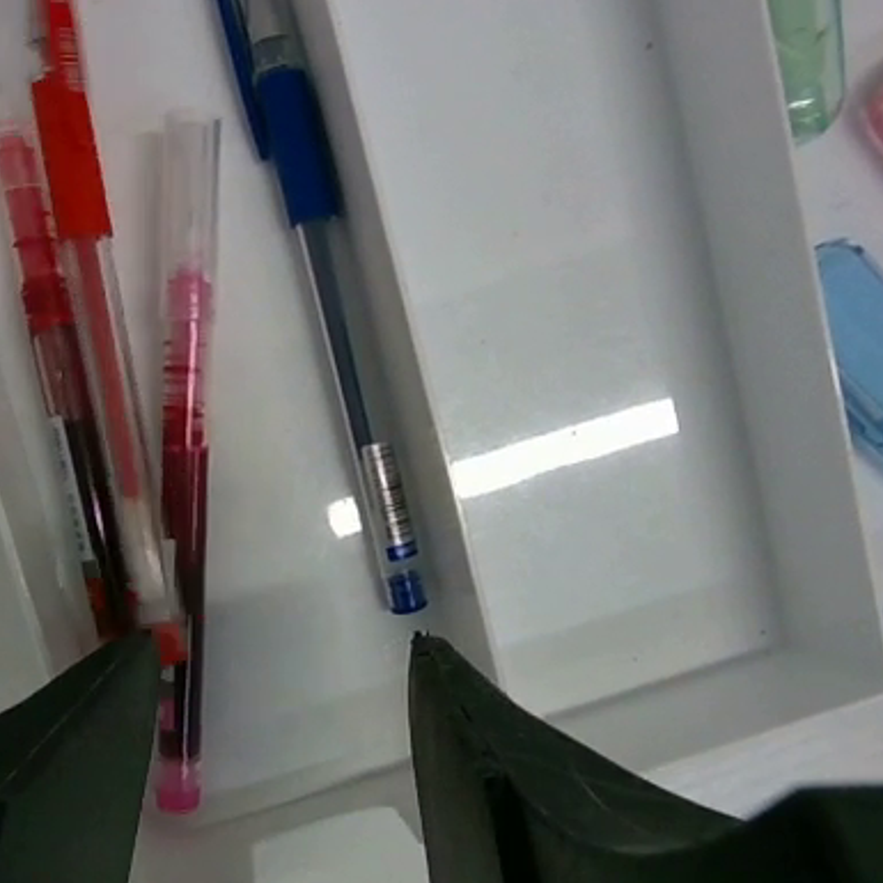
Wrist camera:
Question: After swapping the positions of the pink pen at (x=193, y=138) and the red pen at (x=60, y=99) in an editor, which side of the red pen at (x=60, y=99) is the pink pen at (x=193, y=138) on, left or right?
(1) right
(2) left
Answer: 2

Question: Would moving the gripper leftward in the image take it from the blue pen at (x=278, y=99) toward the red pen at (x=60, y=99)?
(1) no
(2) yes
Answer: 2

